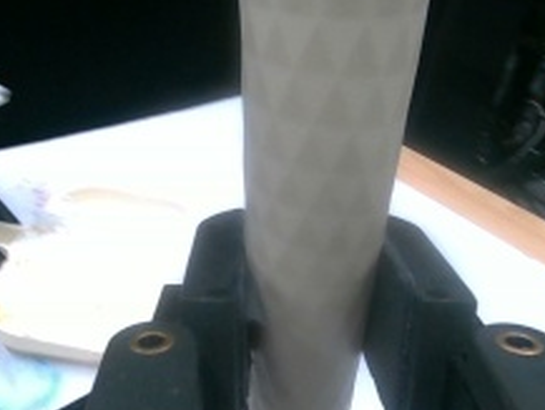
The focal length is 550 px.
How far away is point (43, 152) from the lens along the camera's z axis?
541 mm

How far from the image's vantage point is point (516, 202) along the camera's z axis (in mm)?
1859

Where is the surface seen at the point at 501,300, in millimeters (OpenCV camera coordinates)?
(170, 72, 407)

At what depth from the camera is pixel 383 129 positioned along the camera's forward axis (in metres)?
0.074

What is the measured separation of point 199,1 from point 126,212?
0.846 meters

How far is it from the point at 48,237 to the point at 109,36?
0.784 m

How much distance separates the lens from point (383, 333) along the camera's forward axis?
8.7 centimetres

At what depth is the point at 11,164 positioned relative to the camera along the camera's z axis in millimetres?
517

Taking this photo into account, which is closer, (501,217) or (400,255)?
(400,255)

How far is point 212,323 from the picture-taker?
75 millimetres

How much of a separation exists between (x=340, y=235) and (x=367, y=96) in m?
0.021

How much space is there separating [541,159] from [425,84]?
26.09 inches

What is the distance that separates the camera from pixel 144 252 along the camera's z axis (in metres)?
0.413

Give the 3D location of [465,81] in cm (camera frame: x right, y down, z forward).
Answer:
(53.1, -33.7, 153.8)

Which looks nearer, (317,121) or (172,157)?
(317,121)

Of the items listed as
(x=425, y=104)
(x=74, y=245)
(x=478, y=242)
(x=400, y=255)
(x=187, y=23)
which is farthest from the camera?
(x=425, y=104)

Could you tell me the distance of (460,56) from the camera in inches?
59.18

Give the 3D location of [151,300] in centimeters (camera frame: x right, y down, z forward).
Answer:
(-8.2, 6.5, 36.7)

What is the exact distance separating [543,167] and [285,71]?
2.114 m

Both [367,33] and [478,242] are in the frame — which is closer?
[367,33]

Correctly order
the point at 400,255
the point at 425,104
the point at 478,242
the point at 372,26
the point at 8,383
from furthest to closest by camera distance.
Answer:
1. the point at 425,104
2. the point at 478,242
3. the point at 8,383
4. the point at 400,255
5. the point at 372,26

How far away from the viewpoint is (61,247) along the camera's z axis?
1.314ft

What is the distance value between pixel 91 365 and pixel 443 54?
55.17 inches
